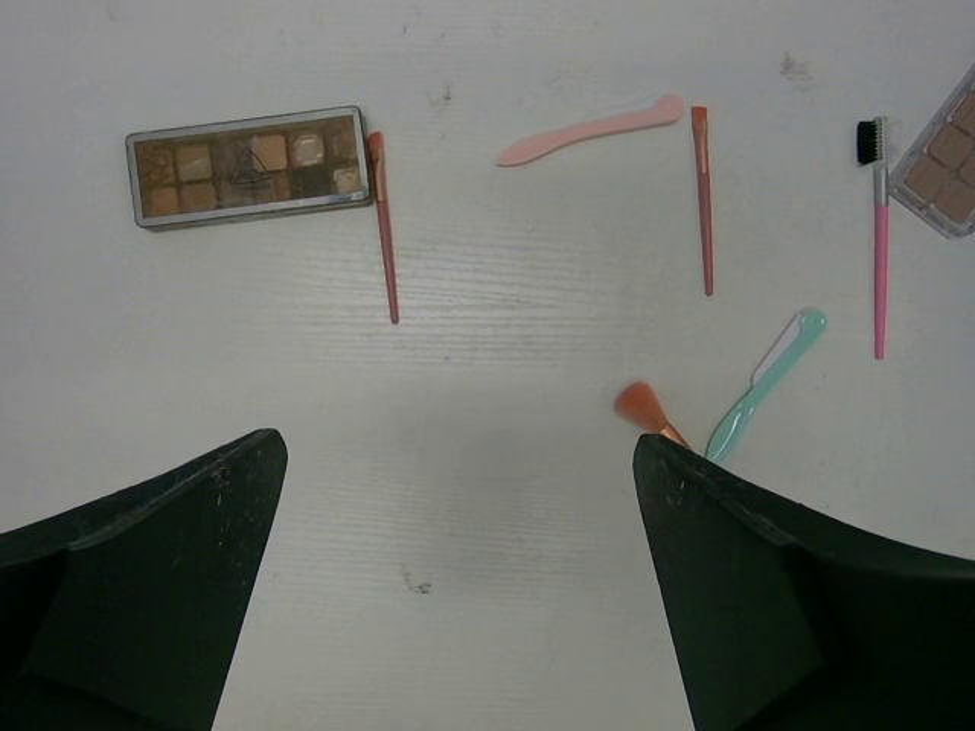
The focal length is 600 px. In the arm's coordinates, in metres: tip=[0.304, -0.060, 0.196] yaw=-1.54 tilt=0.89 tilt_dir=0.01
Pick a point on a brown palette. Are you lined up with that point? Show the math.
Brown palette: at (249, 165)
Where the gripper would land if lowered straight down: (463, 407)
Gap right in the image ≈ -0.117 m
Gap up in the image ≈ 0.131 m
Image right, in the arm's axes = (cos(yaw), sin(yaw)) = (cos(-1.54), sin(-1.54)) = (0.031, -1.000)
Image up, in the arm's axes = (-sin(yaw), cos(yaw)) = (1.000, 0.031)
Move = gap right × image right + gap up × image up = -0.117 × (0.031, -1.000) + 0.131 × (1.000, 0.031) = (0.127, 0.121) m
Target = tip + move = (0.304, -0.060) + (0.127, 0.121) = (0.431, 0.061) m
Distance to move = √(0.127² + 0.121²) = 0.175 m
Lined up (within 0.02 m)? 0.175 ≥ 0.02, so no
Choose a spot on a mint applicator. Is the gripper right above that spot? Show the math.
Mint applicator: at (767, 384)
Where the gripper would land if lowered straight down: (463, 407)
Gap right in the image ≈ 0.168 m
Gap up in the image ≈ 0.013 m
Image right, in the arm's axes = (cos(yaw), sin(yaw)) = (cos(-1.54), sin(-1.54)) = (0.031, -1.000)
Image up, in the arm's axes = (-sin(yaw), cos(yaw)) = (1.000, 0.031)
Move = gap right × image right + gap up × image up = 0.168 × (0.031, -1.000) + 0.013 × (1.000, 0.031) = (0.018, -0.168) m
Target = tip + move = (0.304, -0.060) + (0.018, -0.168) = (0.322, -0.228) m
Distance to move = √(0.018² + (-0.168)²) = 0.169 m
Lined up (within 0.02 m)? 0.169 ≥ 0.02, so no
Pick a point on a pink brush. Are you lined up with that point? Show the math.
Pink brush: at (878, 236)
Where the gripper would land if lowered straight down: (463, 407)
Gap right in the image ≈ 0.229 m
Gap up in the image ≈ 0.094 m
Image right, in the arm's axes = (cos(yaw), sin(yaw)) = (cos(-1.54), sin(-1.54)) = (0.031, -1.000)
Image up, in the arm's axes = (-sin(yaw), cos(yaw)) = (1.000, 0.031)
Move = gap right × image right + gap up × image up = 0.229 × (0.031, -1.000) + 0.094 × (1.000, 0.031) = (0.101, -0.226) m
Target = tip + move = (0.304, -0.060) + (0.101, -0.226) = (0.405, -0.286) m
Distance to move = √(0.101² + (-0.226)²) = 0.248 m
Lined up (within 0.02 m)? 0.248 ≥ 0.02, so no
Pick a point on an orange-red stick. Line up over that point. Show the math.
Orange-red stick: at (703, 198)
Where the gripper would land if lowered straight down: (463, 407)
Gap right in the image ≈ 0.131 m
Gap up in the image ≈ 0.115 m
Image right, in the arm's axes = (cos(yaw), sin(yaw)) = (cos(-1.54), sin(-1.54)) = (0.031, -1.000)
Image up, in the arm's axes = (-sin(yaw), cos(yaw)) = (1.000, 0.031)
Move = gap right × image right + gap up × image up = 0.131 × (0.031, -1.000) + 0.115 × (1.000, 0.031) = (0.119, -0.127) m
Target = tip + move = (0.304, -0.060) + (0.119, -0.127) = (0.423, -0.187) m
Distance to move = √(0.119² + (-0.127)²) = 0.174 m
Lined up to begin with (within 0.02 m)? 0.174 ≥ 0.02, so no
